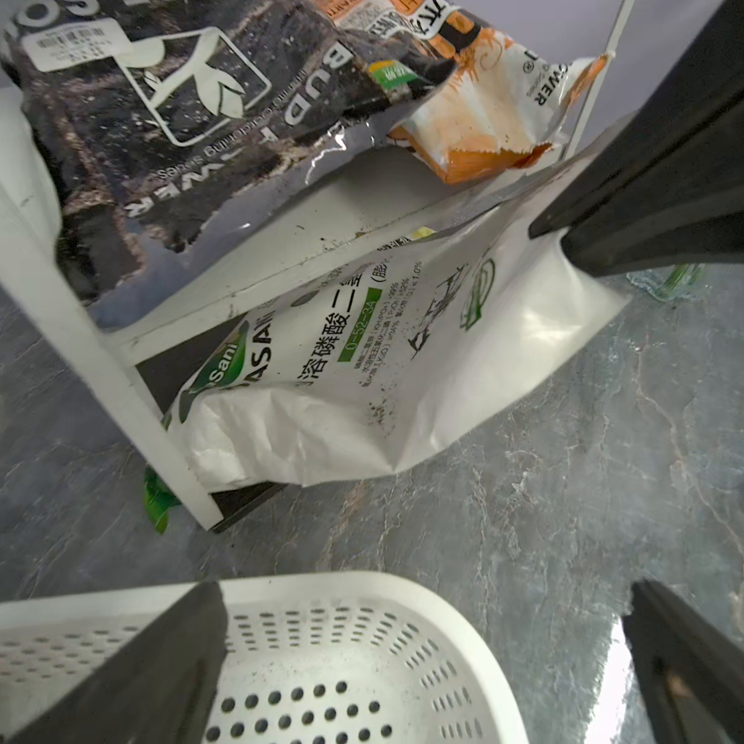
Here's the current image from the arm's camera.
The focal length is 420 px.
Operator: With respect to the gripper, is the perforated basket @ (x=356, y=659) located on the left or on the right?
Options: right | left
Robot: left
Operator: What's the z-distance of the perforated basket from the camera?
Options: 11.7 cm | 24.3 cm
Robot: 24.3 cm
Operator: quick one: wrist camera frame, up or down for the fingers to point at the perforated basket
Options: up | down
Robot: down
